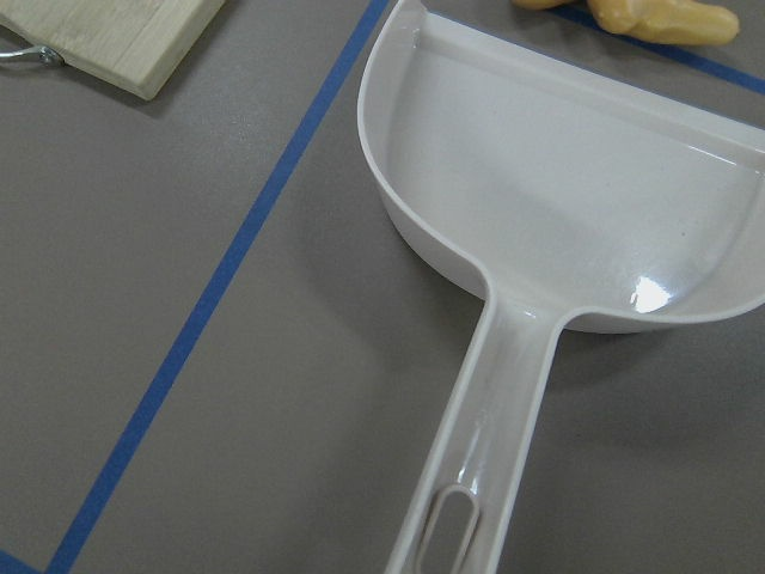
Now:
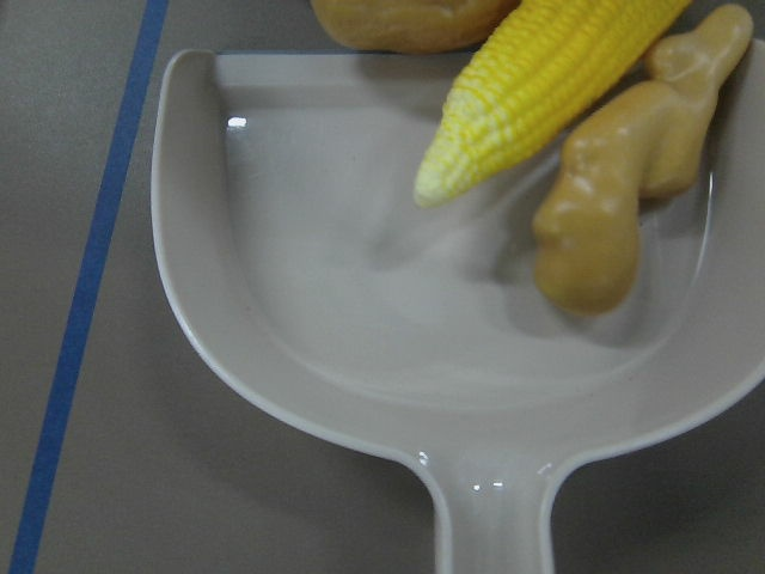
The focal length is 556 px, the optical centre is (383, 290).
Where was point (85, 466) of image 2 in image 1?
[221, 347]
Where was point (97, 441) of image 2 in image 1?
[235, 331]
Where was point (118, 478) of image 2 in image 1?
[244, 363]
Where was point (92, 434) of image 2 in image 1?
[233, 325]
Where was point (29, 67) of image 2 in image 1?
[257, 50]
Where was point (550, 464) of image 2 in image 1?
moved
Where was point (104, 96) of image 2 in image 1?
[308, 85]
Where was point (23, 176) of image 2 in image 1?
[232, 125]
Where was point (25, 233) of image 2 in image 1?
[222, 166]
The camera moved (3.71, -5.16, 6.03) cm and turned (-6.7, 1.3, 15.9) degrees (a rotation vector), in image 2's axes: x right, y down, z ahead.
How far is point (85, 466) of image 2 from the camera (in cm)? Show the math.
Same point in image 1: (221, 347)
Lens distortion: small
With the camera's turn undone = (221, 347) rotated by (6.7, -1.3, -15.9) degrees = (222, 327)
Shift in y = 327 - 466 = -139 px
Pixels from centre = 327 - 290 = 37 px
Depth = (focal length × move down - pixels from centre × move ahead) / shift = (556 × (-5.16) - 37 × 6.03) / (-139) = (-2868.96 - 223.11) / (-139) = -3092.07 / (-139) = 22.2 cm
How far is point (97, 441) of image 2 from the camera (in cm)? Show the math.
Same point in image 1: (235, 331)
Lens distortion: small
With the camera's turn undone = (235, 331) rotated by (6.7, -1.3, -15.9) degrees = (230, 308)
Shift in x = 230 - 97 = 133 px
Pixels from centre = 230 - 383 = -153 px
Depth = (focal length × move right - pixels from centre × move ahead) / shift = (556 × 3.71 - (-153) × 6.03) / 133 = (2062.76 - (-922.59)) / 133 = 2985.35 / 133 = 22.4 cm
